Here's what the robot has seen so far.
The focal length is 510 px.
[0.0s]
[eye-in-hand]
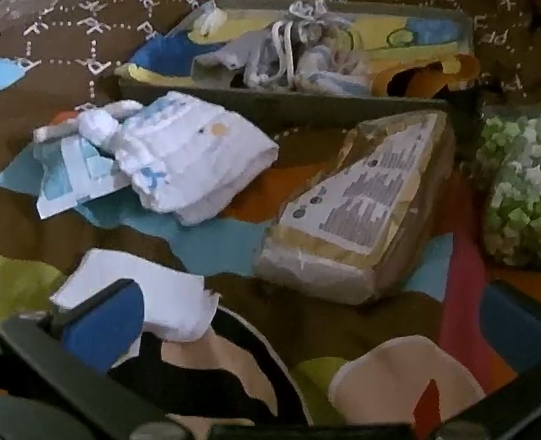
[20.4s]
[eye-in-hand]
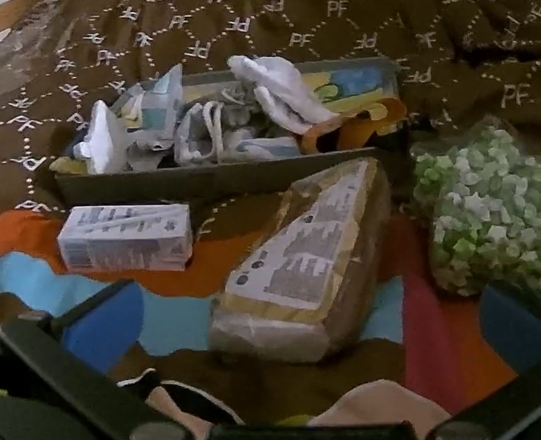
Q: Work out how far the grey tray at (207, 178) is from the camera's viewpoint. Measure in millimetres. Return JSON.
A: {"estimate_mm": 510}
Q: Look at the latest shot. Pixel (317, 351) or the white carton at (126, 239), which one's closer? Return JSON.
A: {"estimate": "pixel (317, 351)"}
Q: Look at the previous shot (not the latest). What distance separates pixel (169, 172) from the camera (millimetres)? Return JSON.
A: {"estimate_mm": 388}
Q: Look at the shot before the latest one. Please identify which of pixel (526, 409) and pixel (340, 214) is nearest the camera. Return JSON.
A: {"estimate": "pixel (526, 409)"}
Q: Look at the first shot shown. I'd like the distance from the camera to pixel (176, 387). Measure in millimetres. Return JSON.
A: {"estimate_mm": 277}
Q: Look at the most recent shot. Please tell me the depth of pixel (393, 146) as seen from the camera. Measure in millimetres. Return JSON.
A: {"estimate_mm": 437}
